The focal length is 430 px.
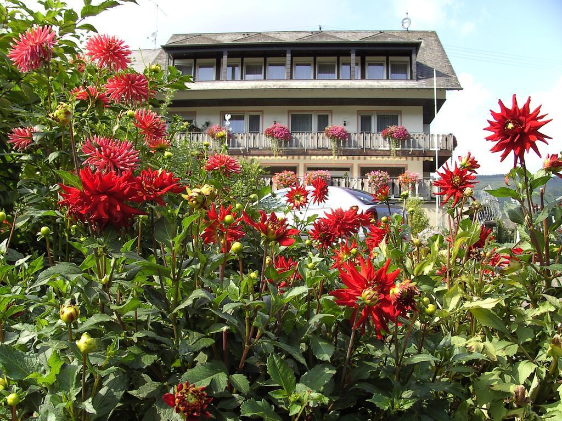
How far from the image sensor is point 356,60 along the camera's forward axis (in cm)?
1939

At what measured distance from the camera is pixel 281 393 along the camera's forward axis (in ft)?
2.77

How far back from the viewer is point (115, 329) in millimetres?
953

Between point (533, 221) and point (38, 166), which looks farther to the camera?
point (38, 166)

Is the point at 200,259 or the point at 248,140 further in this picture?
the point at 248,140

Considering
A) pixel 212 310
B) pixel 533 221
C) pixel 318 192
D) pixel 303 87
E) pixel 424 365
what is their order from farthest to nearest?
pixel 303 87
pixel 318 192
pixel 533 221
pixel 424 365
pixel 212 310

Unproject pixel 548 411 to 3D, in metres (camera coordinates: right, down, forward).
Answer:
(0.66, 0.50, 1.06)

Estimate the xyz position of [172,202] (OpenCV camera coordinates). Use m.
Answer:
(-0.32, -0.02, 1.26)

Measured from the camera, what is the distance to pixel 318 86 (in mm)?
18078

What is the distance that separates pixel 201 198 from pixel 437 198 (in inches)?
343

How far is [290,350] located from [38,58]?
4.58 feet

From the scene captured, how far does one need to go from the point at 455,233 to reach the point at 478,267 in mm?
275

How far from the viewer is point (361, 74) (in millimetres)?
19219

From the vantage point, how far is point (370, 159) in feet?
58.3

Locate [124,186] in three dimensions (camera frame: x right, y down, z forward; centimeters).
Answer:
(-35, -5, 95)

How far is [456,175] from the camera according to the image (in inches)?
60.8

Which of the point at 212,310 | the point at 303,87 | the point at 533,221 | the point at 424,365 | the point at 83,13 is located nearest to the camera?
the point at 212,310

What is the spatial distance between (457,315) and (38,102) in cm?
215

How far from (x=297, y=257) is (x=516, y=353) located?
91 cm

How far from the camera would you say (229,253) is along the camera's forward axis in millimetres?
1120

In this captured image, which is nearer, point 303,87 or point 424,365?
point 424,365

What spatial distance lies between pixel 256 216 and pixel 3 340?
3.05ft

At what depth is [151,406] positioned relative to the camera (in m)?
0.90
